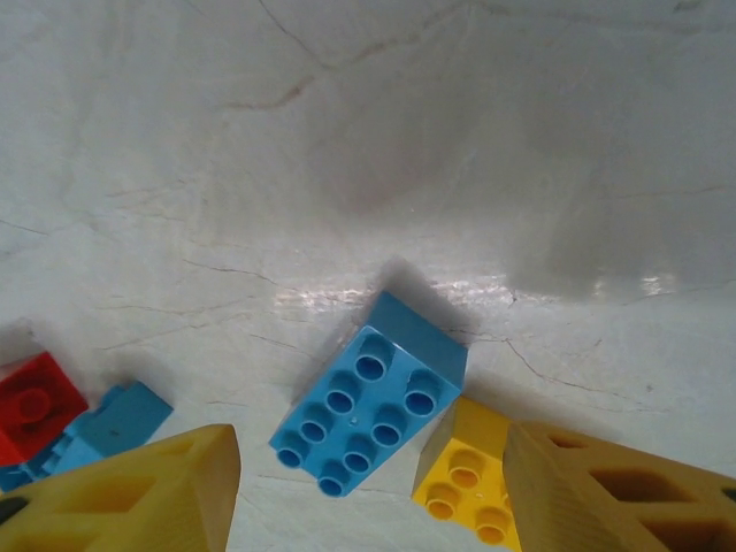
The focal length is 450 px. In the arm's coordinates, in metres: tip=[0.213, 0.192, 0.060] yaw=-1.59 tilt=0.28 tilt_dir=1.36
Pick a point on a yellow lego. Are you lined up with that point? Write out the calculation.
Yellow lego: pixel (466, 477)
Going straight down, the gripper lands at: (401, 363)
Gap right in the image ≈ 0.020 m
Gap up in the image ≈ -0.037 m
Image right, in the arm's axes = (cos(yaw), sin(yaw)) = (cos(-1.59), sin(-1.59)) = (-0.019, -1.000)
Image up, in the arm's axes = (-sin(yaw), cos(yaw)) = (1.000, -0.019)
Move = gap right × image right + gap up × image up = 0.020 × (-0.019, -1.000) + (-0.037) × (1.000, -0.019) = (-0.037, -0.019) m
New position = tip + move = (0.213, 0.192) + (-0.037, -0.019) = (0.176, 0.173) m
Distance to move = √((-0.037)² + (-0.019)²) = 0.042 m
Lined up (within 0.02 m)? 0.042 ≥ 0.02, so no
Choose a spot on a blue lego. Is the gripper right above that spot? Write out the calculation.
Blue lego: pixel (368, 408)
Going straight down, the gripper lands at: (401, 363)
Gap right in the image ≈ -0.010 m
Gap up in the image ≈ -0.017 m
Image right, in the arm's axes = (cos(yaw), sin(yaw)) = (cos(-1.59), sin(-1.59)) = (-0.019, -1.000)
Image up, in the arm's axes = (-sin(yaw), cos(yaw)) = (1.000, -0.019)
Move = gap right × image right + gap up × image up = -0.010 × (-0.019, -1.000) + (-0.017) × (1.000, -0.019) = (-0.017, 0.010) m
New position = tip + move = (0.213, 0.192) + (-0.017, 0.010) = (0.196, 0.202) m
Distance to move = √((-0.017)² + 0.010²) = 0.01972 m
Lined up (within 0.02 m)? 0.01972 < 0.02, so yes
